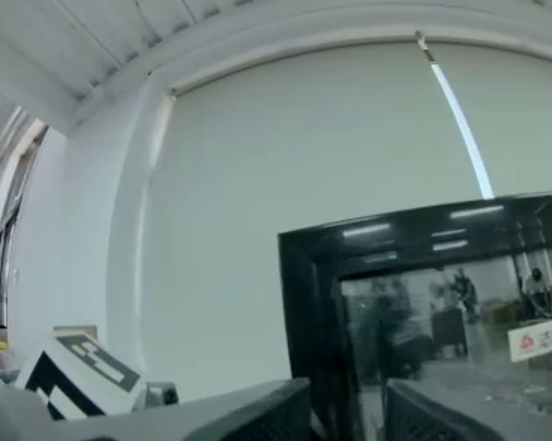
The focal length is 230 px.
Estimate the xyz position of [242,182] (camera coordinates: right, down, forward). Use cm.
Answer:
(-16.4, -18.4, 114.6)

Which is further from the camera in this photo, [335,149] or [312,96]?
[312,96]

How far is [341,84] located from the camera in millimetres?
1175

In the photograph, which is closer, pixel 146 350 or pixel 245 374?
pixel 245 374

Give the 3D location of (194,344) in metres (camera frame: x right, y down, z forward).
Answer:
(-0.403, 0.538, 0.965)

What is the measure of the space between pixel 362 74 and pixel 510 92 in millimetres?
905

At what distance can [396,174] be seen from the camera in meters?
0.894

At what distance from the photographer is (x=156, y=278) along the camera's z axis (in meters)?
1.157

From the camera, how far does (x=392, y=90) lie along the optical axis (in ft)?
3.474

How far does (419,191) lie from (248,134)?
2.985 ft

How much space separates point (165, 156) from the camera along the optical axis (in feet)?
4.739

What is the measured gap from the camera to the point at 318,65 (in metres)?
1.291

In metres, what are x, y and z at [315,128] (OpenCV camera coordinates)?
(0.177, -0.463, 1.115)

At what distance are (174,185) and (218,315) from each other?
765mm

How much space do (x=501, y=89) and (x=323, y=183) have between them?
124.6 cm

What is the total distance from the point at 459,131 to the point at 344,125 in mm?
576

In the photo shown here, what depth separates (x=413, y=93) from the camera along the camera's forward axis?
1.013 metres

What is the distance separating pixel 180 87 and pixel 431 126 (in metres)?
1.690

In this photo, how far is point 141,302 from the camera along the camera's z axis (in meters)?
1.148

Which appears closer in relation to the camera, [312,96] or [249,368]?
[249,368]

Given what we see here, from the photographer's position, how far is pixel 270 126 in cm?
121.5
